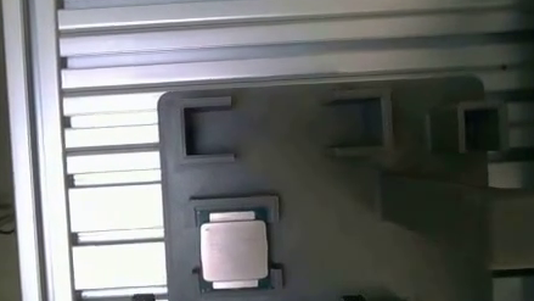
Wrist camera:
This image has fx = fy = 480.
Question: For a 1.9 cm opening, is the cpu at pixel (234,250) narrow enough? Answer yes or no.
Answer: No.

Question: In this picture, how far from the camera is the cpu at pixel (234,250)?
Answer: Roughly 30.0 cm.

